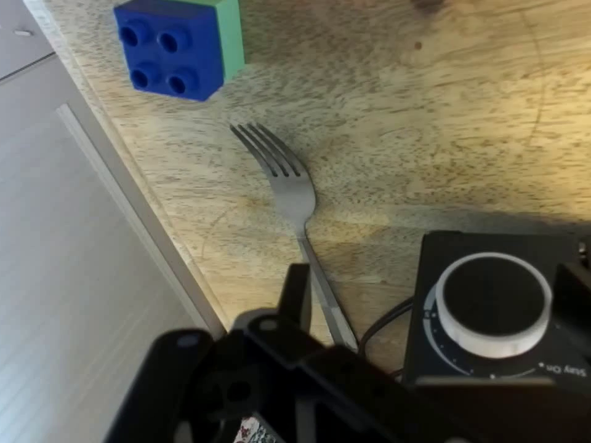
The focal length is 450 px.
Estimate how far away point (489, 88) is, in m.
0.194
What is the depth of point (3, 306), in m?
1.224
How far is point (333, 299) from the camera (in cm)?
31.5
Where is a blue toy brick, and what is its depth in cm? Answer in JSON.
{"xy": [168, 32], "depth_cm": 16.5}
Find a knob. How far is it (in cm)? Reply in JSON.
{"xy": [494, 294], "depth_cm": 17.6}
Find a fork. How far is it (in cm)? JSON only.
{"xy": [284, 168], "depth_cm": 24.9}
